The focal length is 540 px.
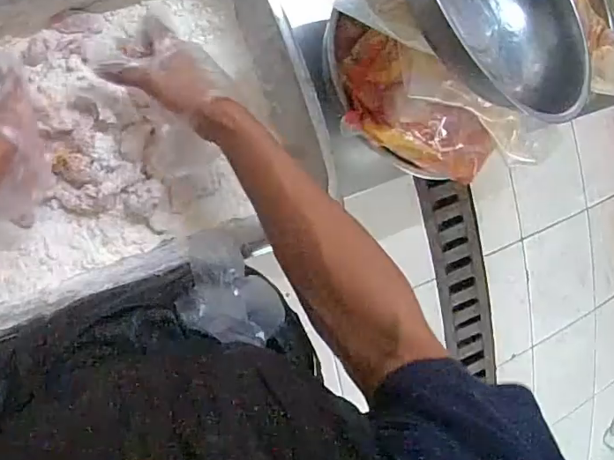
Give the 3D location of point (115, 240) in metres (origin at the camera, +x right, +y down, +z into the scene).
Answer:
(-0.203, 0.010, 0.554)

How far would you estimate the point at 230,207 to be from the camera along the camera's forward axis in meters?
0.619

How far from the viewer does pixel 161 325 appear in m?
0.367

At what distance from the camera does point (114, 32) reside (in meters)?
0.536

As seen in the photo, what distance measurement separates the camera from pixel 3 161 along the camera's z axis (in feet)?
1.356

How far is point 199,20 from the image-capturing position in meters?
0.573

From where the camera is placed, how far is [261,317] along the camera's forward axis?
36.9 centimetres

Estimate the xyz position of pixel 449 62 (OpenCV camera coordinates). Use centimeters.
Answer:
(13.3, -14.4, 44.8)

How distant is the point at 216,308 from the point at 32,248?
0.908ft

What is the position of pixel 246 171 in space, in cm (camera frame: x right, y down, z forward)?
(-5.0, -4.9, 45.5)

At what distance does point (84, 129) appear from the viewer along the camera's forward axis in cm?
50.4

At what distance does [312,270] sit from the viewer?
1.398 feet

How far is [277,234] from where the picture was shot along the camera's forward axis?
44.7cm
